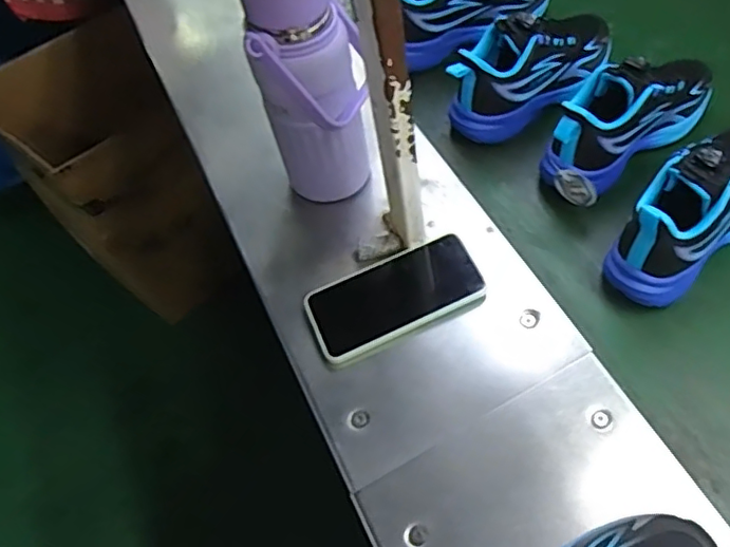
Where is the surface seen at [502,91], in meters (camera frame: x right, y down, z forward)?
(0.154, -0.204, 0.665)

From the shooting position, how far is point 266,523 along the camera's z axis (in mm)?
1572

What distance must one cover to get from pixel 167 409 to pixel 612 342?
1236mm

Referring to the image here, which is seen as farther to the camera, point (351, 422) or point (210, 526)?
point (210, 526)

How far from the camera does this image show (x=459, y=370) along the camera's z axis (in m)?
0.55

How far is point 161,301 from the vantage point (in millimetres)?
1403

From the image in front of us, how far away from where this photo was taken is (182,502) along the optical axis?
4.987 ft

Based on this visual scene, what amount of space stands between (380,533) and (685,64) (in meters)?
0.62

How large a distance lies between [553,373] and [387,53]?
306 mm

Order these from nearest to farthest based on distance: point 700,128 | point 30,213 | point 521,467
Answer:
point 521,467, point 700,128, point 30,213

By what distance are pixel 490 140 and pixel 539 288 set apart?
0.22 meters

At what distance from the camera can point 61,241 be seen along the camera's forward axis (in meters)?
1.76

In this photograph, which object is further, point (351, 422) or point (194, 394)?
point (194, 394)

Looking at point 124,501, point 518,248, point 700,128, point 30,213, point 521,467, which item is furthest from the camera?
point 30,213

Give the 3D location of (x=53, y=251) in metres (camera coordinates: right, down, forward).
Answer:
(-0.794, -0.063, 1.763)

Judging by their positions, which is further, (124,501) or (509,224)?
(124,501)

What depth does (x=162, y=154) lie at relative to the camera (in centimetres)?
111.7

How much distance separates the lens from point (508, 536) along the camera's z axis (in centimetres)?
47.2

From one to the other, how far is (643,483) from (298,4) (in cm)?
47.0

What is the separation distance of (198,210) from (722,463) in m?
1.03

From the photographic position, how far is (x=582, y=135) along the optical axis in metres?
0.60

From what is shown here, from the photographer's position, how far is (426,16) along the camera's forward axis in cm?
75.5

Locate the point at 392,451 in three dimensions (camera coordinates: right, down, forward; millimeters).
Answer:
(25, 146, 521)
